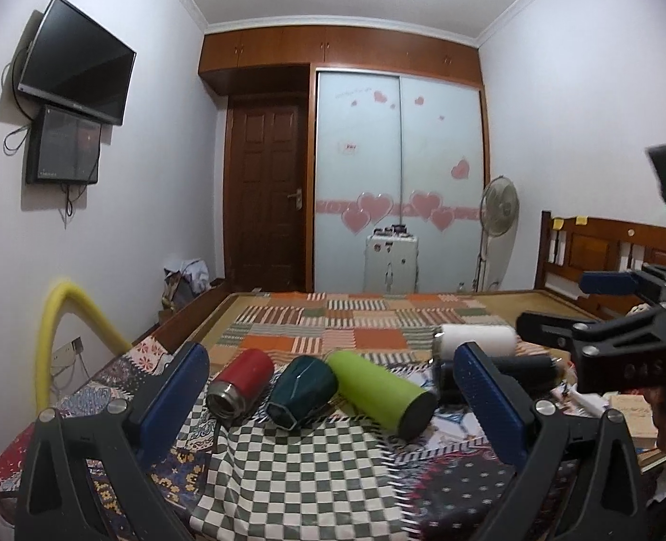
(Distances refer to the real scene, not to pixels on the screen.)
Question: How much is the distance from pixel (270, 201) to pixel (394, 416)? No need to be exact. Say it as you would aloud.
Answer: nine feet

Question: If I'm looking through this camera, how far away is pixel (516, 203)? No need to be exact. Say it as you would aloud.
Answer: six feet

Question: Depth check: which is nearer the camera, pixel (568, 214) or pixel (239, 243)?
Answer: pixel (568, 214)

